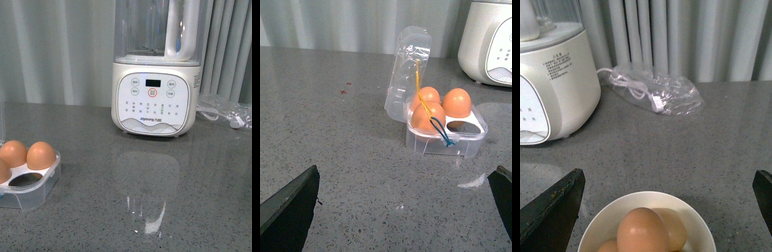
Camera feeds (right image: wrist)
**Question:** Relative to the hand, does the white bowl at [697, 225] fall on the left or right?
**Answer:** Right.

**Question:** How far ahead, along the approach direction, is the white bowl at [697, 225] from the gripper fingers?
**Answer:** 0.046 m.

